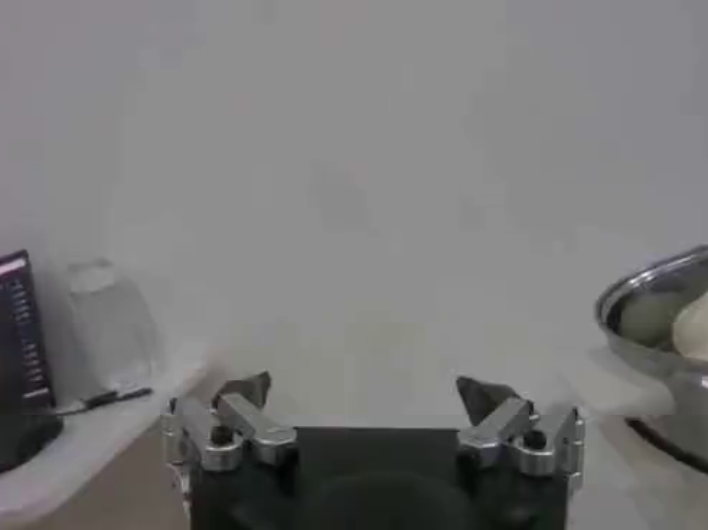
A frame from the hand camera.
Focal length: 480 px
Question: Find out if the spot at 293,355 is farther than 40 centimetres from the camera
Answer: yes

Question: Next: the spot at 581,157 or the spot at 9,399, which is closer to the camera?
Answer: the spot at 581,157

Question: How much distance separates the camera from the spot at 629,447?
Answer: 33.8 centimetres

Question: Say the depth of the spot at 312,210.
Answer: 69.0 centimetres

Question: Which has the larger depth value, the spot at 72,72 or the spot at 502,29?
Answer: the spot at 72,72

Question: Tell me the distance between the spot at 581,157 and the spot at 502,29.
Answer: 19.2 centimetres

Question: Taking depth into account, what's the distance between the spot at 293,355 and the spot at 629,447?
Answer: 48.9 centimetres

